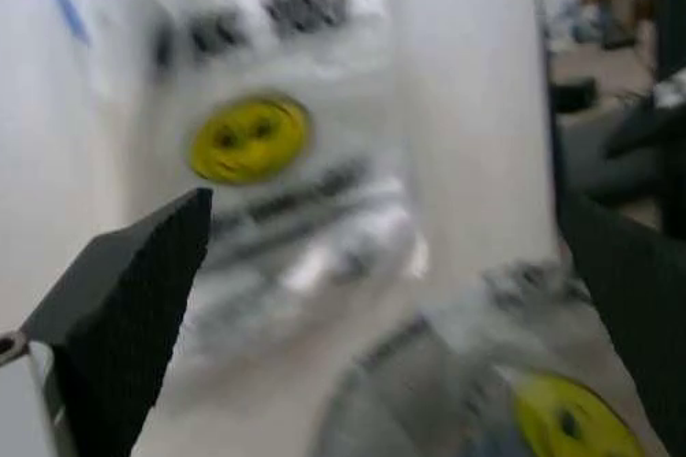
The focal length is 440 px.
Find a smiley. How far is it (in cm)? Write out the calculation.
Position in the image: (254, 136)
Edges: (191, 160), (309, 121)
Apparent size = √((309 - 191)² + (160 - 121)²) = 124 px
Physical size ≈ 12.0 cm
Depth = focal length · physical size / apparent size = 440 · 12.0 / 124 = 42.6 cm
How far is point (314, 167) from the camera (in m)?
0.467
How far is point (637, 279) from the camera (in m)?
0.095
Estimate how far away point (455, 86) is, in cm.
62.1
